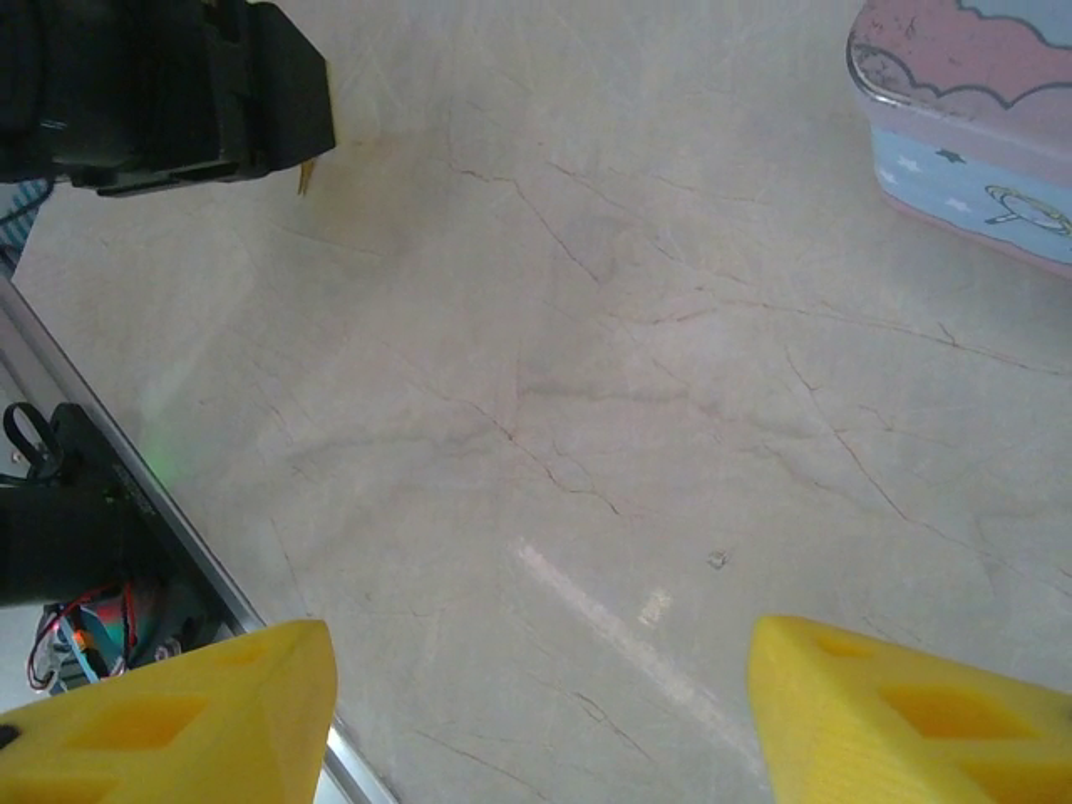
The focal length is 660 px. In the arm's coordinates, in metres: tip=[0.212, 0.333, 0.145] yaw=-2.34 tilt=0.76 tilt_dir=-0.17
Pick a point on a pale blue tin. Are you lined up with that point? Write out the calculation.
Pale blue tin: pixel (980, 133)
Going straight down, the gripper lands at: (736, 568)
Error right in the image ≈ 0.065 m
Error up in the image ≈ 0.089 m
Image right, in the arm's axes = (cos(yaw), sin(yaw)) = (cos(-2.34), sin(-2.34)) = (-0.696, -0.718)
Image up, in the arm's axes = (-sin(yaw), cos(yaw)) = (0.718, -0.696)
Move = error right × image right + error up × image up = 0.065 × (-0.696, -0.718) + 0.089 × (0.718, -0.696) = (0.019, -0.109) m
Goal = tip + move = (0.212, 0.333) + (0.019, -0.109) = (0.231, 0.224) m
Distance to move = √(0.019² + (-0.109)²) = 0.111 m
Lined up (within 0.02 m)? 0.111 ≥ 0.02, so no
